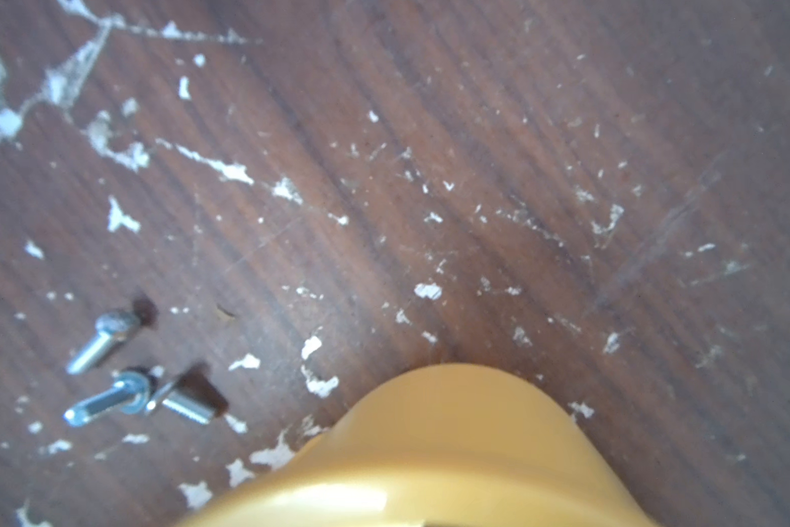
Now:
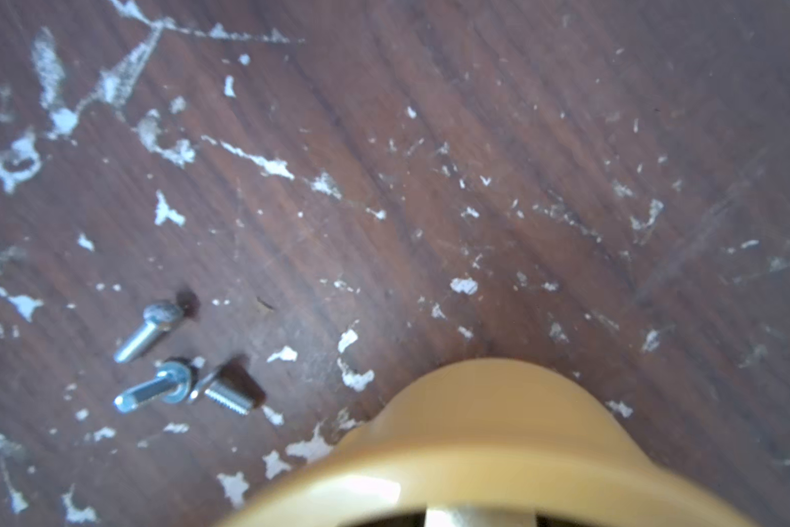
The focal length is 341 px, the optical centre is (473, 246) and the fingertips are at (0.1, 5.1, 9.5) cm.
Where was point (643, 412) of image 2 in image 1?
[604, 412]
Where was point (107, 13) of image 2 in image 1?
[52, 10]
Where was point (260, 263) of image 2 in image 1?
[220, 270]
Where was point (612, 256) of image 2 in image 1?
[574, 260]
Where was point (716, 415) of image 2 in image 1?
[674, 414]
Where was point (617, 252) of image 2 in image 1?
[579, 256]
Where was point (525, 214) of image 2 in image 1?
[488, 219]
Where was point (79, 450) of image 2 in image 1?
[33, 464]
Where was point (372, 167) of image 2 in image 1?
[334, 172]
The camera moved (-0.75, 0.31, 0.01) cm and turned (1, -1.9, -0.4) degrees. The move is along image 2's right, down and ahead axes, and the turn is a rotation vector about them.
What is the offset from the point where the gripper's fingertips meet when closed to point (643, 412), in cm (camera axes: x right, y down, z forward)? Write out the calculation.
In image 1: (604, 412)
Lens distortion: small
With the camera's turn undone = (604, 412) rotated by (-1, 1.9, 0.4) degrees = (617, 423)
Parallax in x = 617 - 643 = -26 px
Pixels from centre = 617 - 473 = 144 px
Depth = (focal length * move right - pixels from centre * move ahead) / parallax = (341 * (-0.75) - 144 * 0.01) / (-26) = (-255.75 - 1.44) / (-26) = -257.19 / (-26) = 9.9 cm
Right of the camera ~ 4.9 cm
Down from the camera ~ 4.5 cm
From the fingertips = (right, down, depth) - fingertips = (4.9, 4.5, 9.9) - (0.1, 5.1, 9.5) = (4.8, -0.6, 0.4) cm
Would the fingertips close on that exact spot? maybe
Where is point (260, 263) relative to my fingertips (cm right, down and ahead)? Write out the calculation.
In image 1: (220, 270)
Lens distortion: small
With the camera's turn undone = (220, 270) rotated by (-1, 1.9, 0.4) degrees = (237, 274)
Parallax in x = 237 - 260 = -23 px
Pixels from centre = 237 - 473 = -236 px
Depth = (focal length * move right - pixels from centre * move ahead) / parallax = (341 * (-0.75) - (-236) * 0.01) / (-23) = (-255.75 - (-2.36)) / (-23) = -253.39 / (-23) = 11.0 cm
Right of the camera = (x - centre x) * depth / focal length = (260 - 473) * 11.0 / 341 = -6.9 cm
Down from the camera = (y - centre y) * depth / focal length = (263 - 246) * 11.0 / 341 = 0.5 cm
From the fingertips = (right, down, depth) - fingertips = (-6.9, 0.5, 11.0) - (0.1, 5.1, 9.5) = (-7.0, -4.6, 1.5) cm
Would the fingertips close on that exact spot? no
